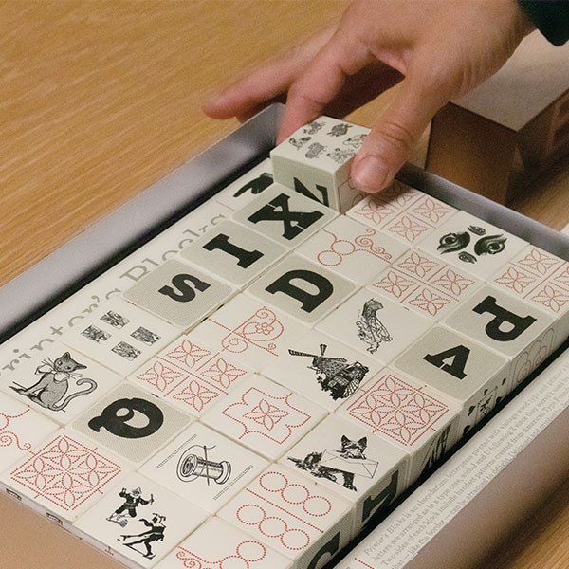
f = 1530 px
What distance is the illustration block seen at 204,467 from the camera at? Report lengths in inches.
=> About 28.4 inches.
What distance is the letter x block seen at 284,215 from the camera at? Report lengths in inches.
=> About 33.6 inches.
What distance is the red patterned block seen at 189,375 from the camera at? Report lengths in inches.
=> About 30.0 inches.
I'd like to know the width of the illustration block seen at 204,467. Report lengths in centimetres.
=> About 3.8 centimetres.
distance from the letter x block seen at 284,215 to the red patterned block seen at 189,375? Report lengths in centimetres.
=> About 13.2 centimetres.
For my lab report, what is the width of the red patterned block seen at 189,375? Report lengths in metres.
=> About 0.038 metres.
